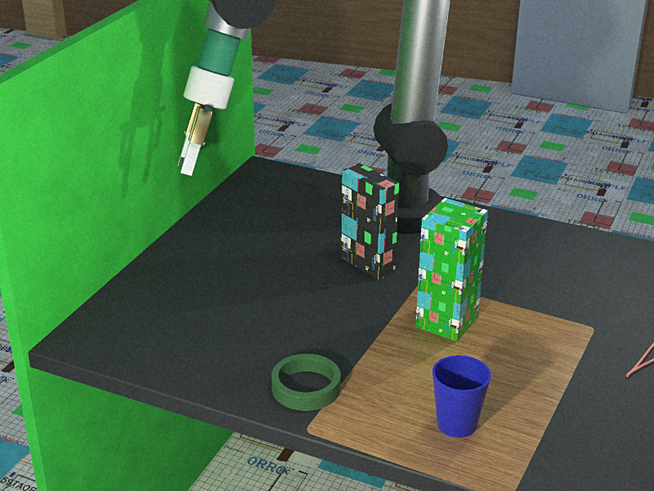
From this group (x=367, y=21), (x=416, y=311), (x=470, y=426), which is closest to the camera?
(x=470, y=426)

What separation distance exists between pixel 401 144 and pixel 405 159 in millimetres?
29

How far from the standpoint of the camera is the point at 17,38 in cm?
431.7

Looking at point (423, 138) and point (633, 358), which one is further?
point (423, 138)

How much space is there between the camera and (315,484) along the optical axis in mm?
2175

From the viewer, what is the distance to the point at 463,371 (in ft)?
4.63

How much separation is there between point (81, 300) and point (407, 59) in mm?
635

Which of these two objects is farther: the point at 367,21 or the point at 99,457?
the point at 367,21

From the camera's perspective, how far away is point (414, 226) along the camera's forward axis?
1.83 m

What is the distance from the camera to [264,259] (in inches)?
69.52

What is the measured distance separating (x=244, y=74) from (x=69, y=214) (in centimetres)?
54.5

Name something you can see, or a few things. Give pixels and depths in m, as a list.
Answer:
- cup (459, 403): 1.357 m

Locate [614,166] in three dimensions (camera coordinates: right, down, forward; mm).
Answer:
(902, -248, 3380)

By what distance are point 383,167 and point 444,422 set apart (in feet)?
6.67

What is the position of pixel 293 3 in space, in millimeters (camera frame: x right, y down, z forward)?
(-124, -901, 4017)

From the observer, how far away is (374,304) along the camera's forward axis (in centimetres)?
165.8

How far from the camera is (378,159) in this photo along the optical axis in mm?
3415

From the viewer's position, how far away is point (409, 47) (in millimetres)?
1703
